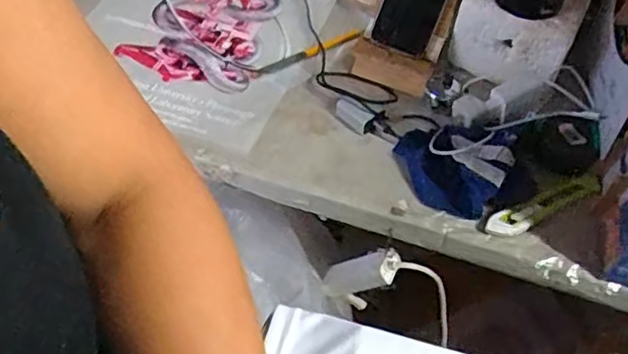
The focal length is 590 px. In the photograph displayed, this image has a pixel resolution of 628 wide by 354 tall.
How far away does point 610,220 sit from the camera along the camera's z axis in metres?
0.612

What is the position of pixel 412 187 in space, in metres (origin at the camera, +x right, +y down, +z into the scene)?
(0.115, 0.012, 0.693)

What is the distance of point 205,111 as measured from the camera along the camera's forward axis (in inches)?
29.51

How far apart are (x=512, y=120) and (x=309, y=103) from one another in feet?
0.838

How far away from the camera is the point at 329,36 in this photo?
2.799 feet

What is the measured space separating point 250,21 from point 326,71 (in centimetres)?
14.8

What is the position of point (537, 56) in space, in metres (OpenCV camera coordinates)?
(0.279, -0.151, 0.727)

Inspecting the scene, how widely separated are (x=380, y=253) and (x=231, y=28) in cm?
39.9

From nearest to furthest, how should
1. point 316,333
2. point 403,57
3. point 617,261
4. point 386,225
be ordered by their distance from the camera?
point 316,333
point 617,261
point 386,225
point 403,57

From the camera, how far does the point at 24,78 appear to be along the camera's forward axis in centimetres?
24.4

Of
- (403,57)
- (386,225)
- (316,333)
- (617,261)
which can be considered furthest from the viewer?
(403,57)

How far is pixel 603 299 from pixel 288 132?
404 millimetres

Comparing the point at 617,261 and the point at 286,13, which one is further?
the point at 286,13

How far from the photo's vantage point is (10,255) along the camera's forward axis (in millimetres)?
224

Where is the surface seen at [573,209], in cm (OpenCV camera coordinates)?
(29.1, 3.6, 66.2)

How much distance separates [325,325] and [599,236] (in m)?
0.342

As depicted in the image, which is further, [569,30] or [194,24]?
[194,24]

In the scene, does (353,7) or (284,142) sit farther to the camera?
(353,7)

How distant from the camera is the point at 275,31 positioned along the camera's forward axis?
87.0 centimetres

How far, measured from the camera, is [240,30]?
862 mm

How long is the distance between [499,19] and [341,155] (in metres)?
0.264

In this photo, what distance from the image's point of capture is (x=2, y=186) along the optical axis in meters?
0.212

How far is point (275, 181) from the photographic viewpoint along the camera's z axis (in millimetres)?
694
